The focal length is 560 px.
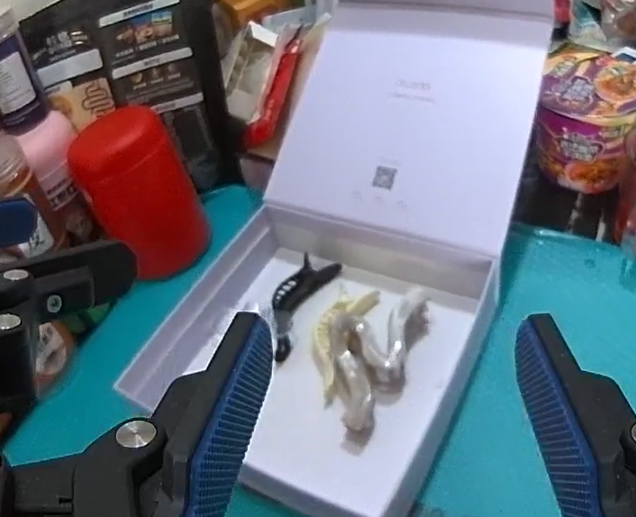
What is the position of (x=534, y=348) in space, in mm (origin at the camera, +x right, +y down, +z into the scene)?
(42, 19, 104)

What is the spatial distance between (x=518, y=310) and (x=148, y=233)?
0.340 metres

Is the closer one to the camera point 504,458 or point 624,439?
point 624,439

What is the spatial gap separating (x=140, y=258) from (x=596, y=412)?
1.649 feet

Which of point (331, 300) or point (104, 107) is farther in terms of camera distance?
point (104, 107)

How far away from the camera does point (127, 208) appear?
490 mm

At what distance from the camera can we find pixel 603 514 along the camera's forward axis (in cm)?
6.5

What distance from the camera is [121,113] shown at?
49.6cm

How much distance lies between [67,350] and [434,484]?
0.335 metres

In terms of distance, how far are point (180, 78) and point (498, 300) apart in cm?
36.8

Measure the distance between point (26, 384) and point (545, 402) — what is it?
104 millimetres

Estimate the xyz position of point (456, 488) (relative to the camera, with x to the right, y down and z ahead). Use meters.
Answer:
(0.089, 0.160, 0.349)

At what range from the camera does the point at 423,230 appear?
1.426 ft

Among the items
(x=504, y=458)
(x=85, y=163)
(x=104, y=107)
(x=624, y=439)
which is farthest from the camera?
(x=104, y=107)

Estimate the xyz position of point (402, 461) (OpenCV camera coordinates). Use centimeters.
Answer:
(5.5, 14.4, 37.0)

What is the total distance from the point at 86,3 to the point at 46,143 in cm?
14.3

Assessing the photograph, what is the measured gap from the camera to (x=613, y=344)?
1.271 ft

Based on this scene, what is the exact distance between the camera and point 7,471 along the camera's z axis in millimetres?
75

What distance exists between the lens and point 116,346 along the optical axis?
50.0cm

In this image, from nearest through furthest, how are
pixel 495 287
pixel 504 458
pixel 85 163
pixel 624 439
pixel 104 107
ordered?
1. pixel 624 439
2. pixel 504 458
3. pixel 495 287
4. pixel 85 163
5. pixel 104 107

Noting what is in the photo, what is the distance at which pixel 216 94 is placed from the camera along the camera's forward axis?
54.4cm

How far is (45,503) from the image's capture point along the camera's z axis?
0.240 ft

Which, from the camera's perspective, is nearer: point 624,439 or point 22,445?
point 624,439
